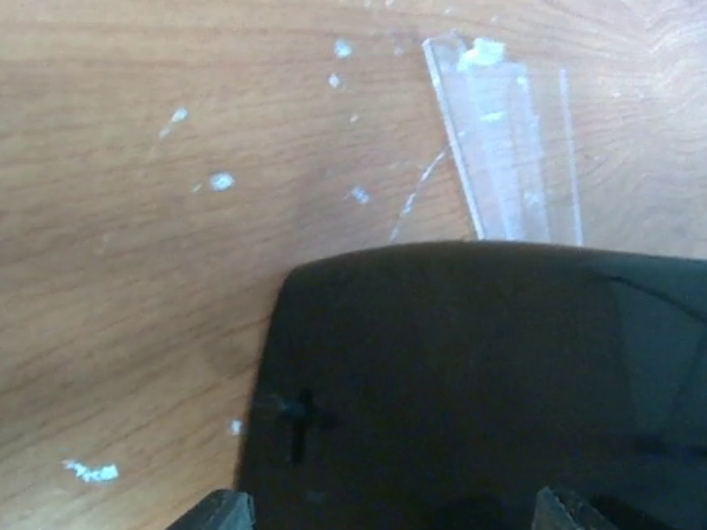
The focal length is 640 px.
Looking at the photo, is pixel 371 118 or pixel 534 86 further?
pixel 534 86

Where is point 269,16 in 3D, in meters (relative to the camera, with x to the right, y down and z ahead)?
(-0.023, -0.069, 0.181)

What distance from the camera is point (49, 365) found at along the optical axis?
124 mm

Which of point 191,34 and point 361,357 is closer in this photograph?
point 361,357

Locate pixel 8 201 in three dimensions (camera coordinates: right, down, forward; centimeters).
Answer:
(-6.6, -1.2, 12.4)

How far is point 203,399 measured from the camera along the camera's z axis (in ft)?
0.476

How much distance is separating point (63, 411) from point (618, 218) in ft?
0.961

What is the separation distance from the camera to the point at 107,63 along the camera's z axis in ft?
0.473

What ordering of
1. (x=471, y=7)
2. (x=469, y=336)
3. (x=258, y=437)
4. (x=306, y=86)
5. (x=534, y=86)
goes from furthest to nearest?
(x=534, y=86)
(x=471, y=7)
(x=306, y=86)
(x=258, y=437)
(x=469, y=336)

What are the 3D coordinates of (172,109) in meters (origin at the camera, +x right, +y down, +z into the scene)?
(-0.043, -0.037, 0.154)

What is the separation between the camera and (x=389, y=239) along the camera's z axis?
0.200m

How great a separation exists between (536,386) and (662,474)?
0.024 meters

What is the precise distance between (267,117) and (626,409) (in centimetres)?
12.0

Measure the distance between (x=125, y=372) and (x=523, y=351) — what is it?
0.082 metres

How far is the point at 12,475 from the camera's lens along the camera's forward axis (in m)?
0.115

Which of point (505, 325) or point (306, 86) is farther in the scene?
point (306, 86)

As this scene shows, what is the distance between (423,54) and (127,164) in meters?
0.127

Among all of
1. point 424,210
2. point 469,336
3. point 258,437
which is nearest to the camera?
point 469,336

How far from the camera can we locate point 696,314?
0.308ft

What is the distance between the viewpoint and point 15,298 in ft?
0.400

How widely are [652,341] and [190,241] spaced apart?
0.102 m

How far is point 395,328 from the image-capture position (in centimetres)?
12.9

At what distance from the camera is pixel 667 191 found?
39.6 centimetres
